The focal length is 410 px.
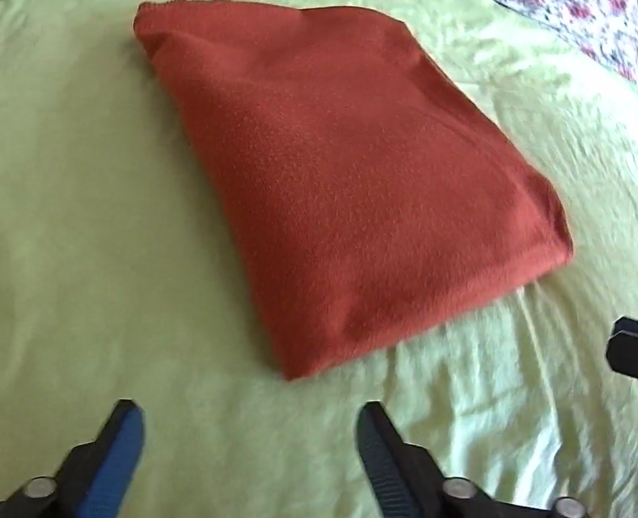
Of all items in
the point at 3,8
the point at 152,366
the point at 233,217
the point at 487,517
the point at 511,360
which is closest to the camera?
the point at 487,517

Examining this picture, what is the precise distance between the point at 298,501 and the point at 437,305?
0.111 meters

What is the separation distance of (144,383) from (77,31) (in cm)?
32.2

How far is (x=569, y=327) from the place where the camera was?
26.2 cm

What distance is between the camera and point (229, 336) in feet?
0.594

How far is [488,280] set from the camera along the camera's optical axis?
0.212m

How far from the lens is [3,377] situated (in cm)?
13.4

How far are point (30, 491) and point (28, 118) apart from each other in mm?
254

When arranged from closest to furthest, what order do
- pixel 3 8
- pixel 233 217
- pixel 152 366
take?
pixel 152 366, pixel 233 217, pixel 3 8

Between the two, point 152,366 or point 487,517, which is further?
point 152,366

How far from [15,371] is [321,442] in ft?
0.468

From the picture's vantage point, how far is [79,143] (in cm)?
21.4

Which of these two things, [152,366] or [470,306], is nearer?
[152,366]

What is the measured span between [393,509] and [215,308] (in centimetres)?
13.1

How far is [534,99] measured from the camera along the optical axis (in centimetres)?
44.0

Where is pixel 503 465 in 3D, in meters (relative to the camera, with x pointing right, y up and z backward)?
(0.107, -0.108, -0.188)

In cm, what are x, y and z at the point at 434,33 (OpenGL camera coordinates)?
(15.4, 28.2, -44.2)

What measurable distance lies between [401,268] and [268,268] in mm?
64

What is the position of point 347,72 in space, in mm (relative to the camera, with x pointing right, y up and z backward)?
(25, 135, -274)

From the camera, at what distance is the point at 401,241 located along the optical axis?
0.652ft

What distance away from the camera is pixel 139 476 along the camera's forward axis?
5.33 inches

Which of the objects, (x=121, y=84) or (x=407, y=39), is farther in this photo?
(x=407, y=39)

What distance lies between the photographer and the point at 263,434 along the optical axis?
16.2 cm
